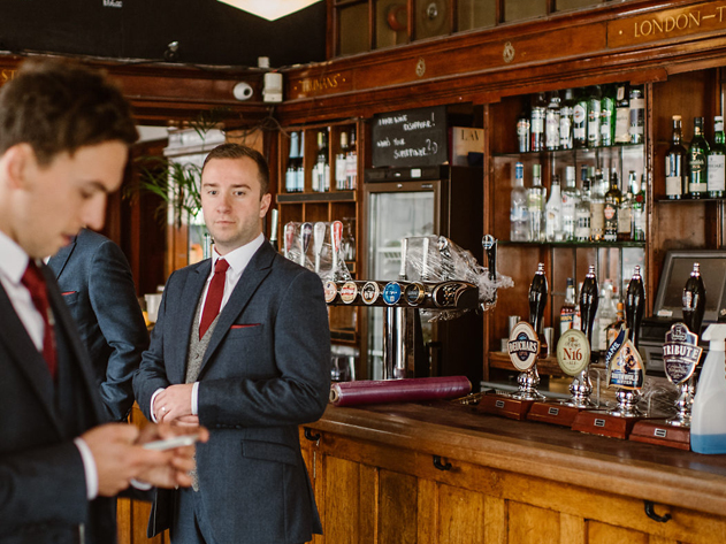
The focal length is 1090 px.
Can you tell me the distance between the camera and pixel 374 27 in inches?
260

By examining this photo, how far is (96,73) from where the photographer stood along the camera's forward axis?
1.58 meters

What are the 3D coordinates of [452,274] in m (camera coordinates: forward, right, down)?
(3.59, 0.29, 0.01)

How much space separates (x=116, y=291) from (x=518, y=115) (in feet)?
10.5

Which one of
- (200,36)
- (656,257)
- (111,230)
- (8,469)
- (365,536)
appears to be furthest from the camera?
(111,230)

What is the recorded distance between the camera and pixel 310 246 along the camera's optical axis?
382cm

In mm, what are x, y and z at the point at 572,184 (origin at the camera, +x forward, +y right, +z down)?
(5848, 1102, -464)

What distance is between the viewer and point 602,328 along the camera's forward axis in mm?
5524

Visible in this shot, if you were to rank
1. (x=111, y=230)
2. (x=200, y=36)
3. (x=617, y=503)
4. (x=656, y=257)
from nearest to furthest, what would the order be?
1. (x=617, y=503)
2. (x=656, y=257)
3. (x=200, y=36)
4. (x=111, y=230)

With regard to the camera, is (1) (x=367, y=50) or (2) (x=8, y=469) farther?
(1) (x=367, y=50)

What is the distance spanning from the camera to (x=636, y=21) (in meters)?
5.11

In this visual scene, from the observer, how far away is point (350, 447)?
10.9 feet

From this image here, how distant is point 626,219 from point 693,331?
235 centimetres

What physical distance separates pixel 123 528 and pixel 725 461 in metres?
2.52

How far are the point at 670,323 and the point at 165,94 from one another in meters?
3.29

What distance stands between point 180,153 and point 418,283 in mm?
7050

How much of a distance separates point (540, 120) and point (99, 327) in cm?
310

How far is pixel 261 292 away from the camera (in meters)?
2.69

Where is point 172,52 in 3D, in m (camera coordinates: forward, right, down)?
(6.18, -1.10, -1.27)

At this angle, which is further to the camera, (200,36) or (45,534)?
(200,36)

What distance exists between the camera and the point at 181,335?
2.84m

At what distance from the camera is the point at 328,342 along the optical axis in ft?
8.70

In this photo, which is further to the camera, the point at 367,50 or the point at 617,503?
the point at 367,50
